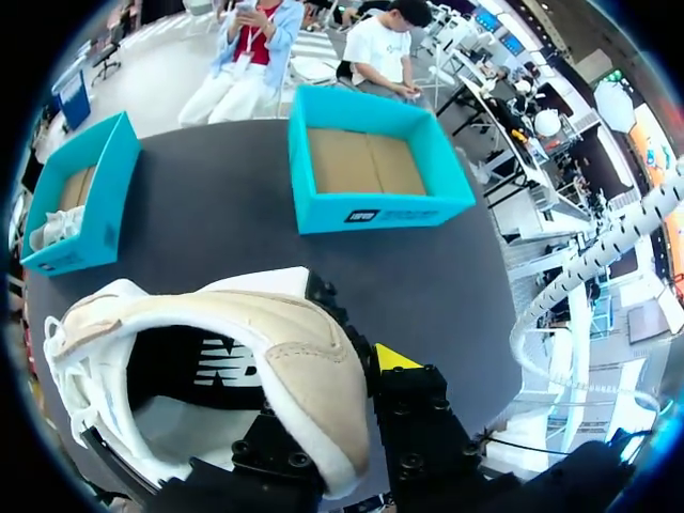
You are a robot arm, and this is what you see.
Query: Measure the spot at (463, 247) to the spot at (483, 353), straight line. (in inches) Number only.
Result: 12.5
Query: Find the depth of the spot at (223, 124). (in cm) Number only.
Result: 40.9
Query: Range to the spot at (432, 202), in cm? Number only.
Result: 40.1
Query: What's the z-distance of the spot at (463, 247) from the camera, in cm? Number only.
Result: 59.7
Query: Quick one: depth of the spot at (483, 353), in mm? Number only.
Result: 538
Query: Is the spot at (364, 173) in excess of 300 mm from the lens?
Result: Yes.
